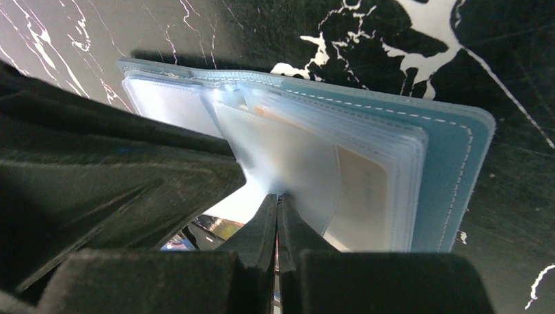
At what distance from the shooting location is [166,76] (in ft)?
0.42

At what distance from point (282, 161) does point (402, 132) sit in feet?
0.17

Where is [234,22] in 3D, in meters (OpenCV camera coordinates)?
(-0.014, -0.043, 0.095)

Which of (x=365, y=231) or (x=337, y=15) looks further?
(x=365, y=231)

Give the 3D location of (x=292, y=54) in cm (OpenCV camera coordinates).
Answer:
(0.5, -3.1, 9.0)

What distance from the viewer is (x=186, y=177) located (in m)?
0.11

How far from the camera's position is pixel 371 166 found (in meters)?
0.09

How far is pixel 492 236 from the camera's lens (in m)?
0.09

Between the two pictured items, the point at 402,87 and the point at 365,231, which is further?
the point at 365,231

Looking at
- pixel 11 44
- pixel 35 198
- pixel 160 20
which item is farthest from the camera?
pixel 11 44

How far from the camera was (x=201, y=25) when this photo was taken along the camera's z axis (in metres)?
0.10

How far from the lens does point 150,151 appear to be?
9.9cm

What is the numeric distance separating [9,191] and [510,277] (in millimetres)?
160

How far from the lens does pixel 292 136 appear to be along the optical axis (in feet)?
0.34

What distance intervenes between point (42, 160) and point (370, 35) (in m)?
0.09

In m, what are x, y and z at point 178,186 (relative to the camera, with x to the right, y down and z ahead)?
(-0.036, 0.011, 0.109)

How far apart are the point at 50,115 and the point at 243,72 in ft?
0.20

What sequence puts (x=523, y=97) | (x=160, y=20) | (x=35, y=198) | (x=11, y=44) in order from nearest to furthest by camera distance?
(x=523, y=97)
(x=35, y=198)
(x=160, y=20)
(x=11, y=44)

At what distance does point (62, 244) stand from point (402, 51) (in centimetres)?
11.1

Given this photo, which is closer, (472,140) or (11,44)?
(472,140)

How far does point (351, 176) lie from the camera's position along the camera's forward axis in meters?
0.10

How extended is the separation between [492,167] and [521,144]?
1.0 cm

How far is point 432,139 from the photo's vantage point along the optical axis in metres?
0.08
